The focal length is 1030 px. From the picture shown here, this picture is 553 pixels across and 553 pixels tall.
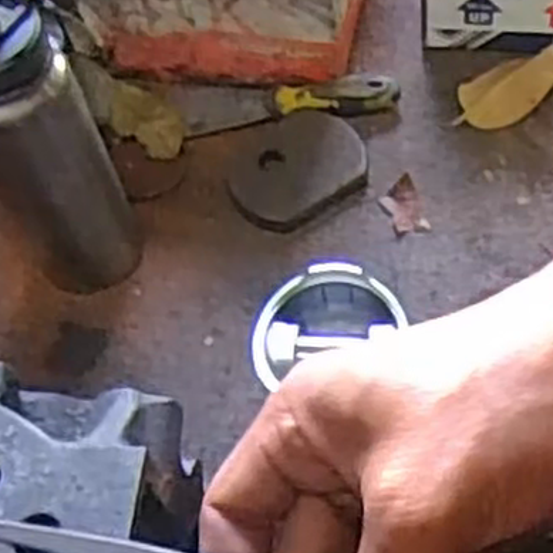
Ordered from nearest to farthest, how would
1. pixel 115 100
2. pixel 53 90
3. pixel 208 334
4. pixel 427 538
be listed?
pixel 427 538, pixel 53 90, pixel 208 334, pixel 115 100

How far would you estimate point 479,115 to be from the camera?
84.6 cm

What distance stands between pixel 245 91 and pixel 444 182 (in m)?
0.191

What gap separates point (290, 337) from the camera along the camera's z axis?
27.07 inches

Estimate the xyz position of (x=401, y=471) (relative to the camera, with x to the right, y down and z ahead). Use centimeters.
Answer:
(3.0, 4.7, 25.0)

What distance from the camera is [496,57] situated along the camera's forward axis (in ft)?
2.960

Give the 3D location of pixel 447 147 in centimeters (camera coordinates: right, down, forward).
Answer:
(14.1, -10.8, 83.9)

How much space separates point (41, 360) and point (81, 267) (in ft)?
0.245

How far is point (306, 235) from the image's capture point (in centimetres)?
81.2

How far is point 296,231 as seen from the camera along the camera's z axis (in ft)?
2.669

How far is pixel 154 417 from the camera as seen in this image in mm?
363

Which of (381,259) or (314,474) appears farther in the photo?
(381,259)

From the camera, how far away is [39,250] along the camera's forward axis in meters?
0.821

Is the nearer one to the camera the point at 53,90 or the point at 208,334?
the point at 53,90

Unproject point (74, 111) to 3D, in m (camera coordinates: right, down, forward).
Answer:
(-0.130, -0.108, 0.683)

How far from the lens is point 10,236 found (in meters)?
0.833

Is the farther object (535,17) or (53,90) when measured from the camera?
(535,17)

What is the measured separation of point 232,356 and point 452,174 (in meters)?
0.232

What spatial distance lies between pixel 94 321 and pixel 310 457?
0.539 m

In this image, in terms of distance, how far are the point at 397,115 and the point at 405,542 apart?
2.113ft

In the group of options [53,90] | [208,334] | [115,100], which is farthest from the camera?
[115,100]

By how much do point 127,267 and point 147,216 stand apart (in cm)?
4.6

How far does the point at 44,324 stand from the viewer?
805mm
